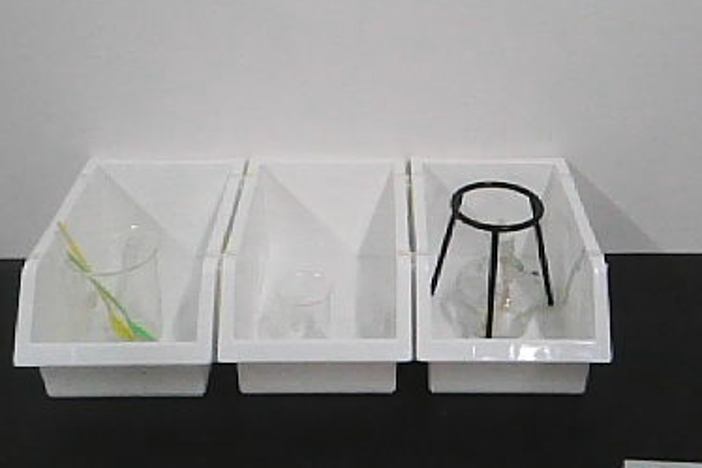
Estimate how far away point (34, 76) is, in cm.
88.0
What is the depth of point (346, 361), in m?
0.740
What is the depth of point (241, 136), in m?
0.905
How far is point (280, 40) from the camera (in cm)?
86.7
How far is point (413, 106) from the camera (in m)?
0.895
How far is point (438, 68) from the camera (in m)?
0.879
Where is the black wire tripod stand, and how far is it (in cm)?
(457, 218), 91.9 cm
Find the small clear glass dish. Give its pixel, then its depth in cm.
(303, 297), 87.9 cm
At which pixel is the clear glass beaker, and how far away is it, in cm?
(124, 252), 92.2 cm
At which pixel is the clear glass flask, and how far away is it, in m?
(498, 294), 0.841 m
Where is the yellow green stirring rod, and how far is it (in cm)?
(121, 320), 82.9 cm
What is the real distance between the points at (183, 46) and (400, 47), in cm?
20.4
